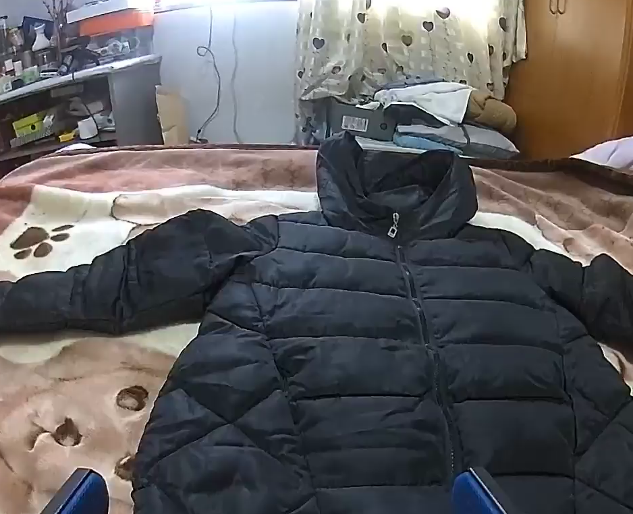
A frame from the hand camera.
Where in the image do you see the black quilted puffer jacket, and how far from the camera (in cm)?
<389, 363>, 36.7 centimeters

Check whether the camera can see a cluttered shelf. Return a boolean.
true

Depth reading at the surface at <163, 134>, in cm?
156.4 centimeters

